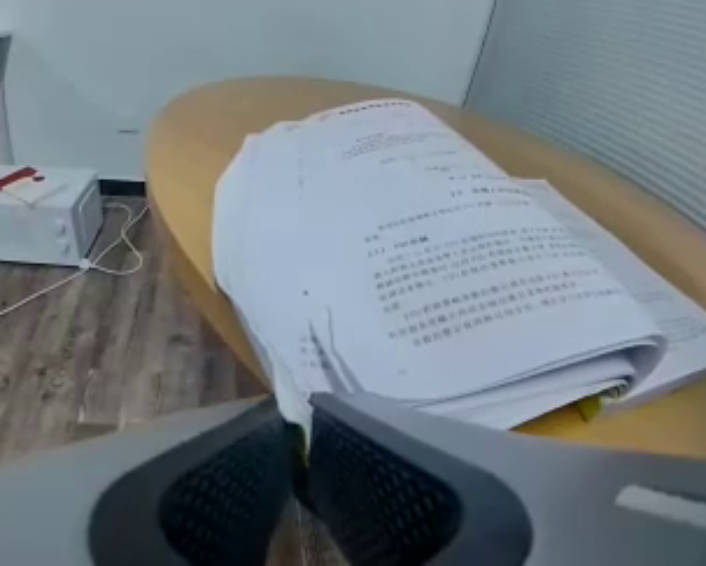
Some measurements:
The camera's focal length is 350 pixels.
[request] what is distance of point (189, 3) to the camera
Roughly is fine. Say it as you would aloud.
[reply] forty inches
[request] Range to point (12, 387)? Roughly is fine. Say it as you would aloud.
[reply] twenty-six inches
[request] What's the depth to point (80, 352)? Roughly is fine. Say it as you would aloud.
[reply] thirty-three inches
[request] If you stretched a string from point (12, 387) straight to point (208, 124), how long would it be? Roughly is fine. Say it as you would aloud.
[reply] thirty-seven inches
